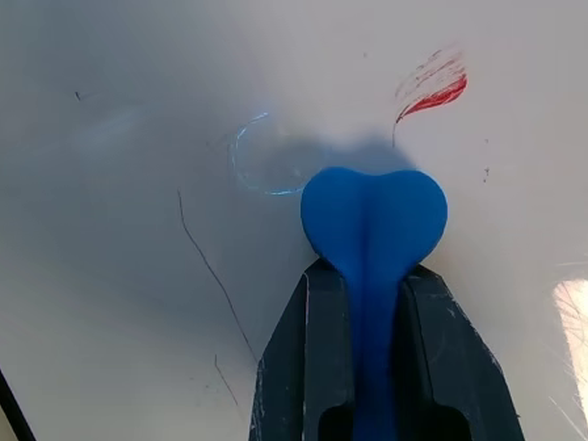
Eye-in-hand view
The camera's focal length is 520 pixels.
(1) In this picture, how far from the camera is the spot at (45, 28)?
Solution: 12.2 cm
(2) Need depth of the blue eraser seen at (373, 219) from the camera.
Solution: 10.6 cm
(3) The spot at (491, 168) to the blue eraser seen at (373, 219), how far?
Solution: 3.5 cm
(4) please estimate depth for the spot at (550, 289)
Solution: 12.4 cm
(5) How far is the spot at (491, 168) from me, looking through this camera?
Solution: 11.9 cm
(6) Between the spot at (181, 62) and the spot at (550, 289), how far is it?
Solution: 10.4 cm
